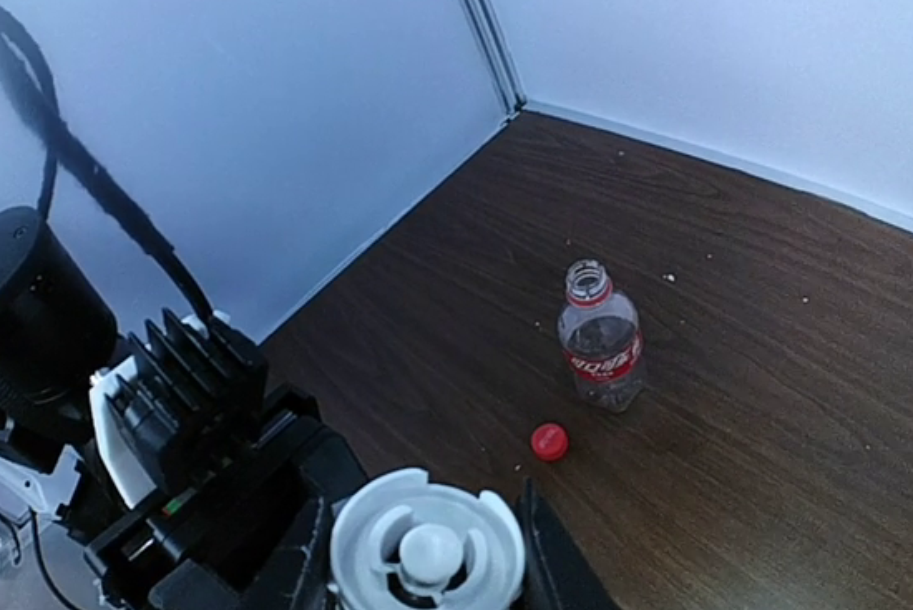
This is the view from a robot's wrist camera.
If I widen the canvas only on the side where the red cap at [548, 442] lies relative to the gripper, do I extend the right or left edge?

right

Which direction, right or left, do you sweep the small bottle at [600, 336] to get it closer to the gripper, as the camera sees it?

left

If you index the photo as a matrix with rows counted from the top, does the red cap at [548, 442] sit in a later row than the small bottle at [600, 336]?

yes

